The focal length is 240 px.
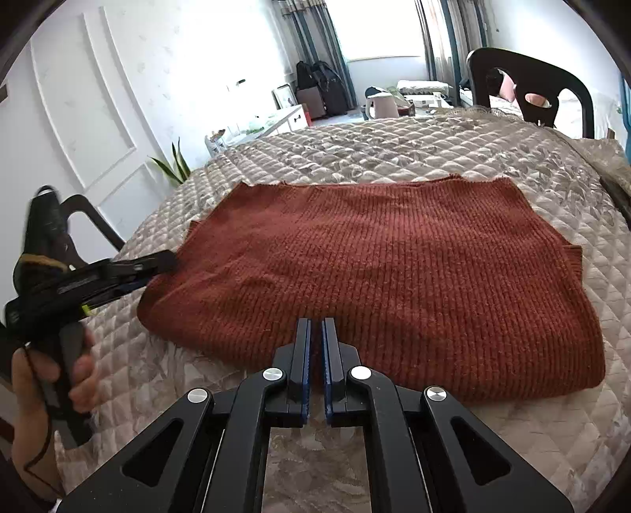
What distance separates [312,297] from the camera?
13.8cm

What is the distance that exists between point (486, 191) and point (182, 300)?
0.27m

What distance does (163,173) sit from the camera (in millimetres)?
1374

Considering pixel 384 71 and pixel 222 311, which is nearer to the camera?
pixel 222 311

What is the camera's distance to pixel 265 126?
2.00 m

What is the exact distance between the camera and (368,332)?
0.385ft

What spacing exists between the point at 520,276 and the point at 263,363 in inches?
6.39

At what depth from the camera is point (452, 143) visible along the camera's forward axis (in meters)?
0.28

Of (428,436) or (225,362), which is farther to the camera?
(225,362)

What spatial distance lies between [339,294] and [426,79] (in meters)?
4.26

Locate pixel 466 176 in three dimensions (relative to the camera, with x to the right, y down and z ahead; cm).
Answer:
(16.9, -9.9, 21.9)

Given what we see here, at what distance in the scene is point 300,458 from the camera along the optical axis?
0.10 m

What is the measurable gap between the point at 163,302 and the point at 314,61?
4.20m

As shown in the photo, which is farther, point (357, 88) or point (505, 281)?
point (357, 88)

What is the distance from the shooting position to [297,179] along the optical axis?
307 millimetres

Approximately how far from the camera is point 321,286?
14.2cm

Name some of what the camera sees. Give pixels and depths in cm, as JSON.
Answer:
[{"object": "bed", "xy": [394, 154], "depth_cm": 28.8}]

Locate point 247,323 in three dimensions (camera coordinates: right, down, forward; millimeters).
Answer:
(-40, 35, 140)
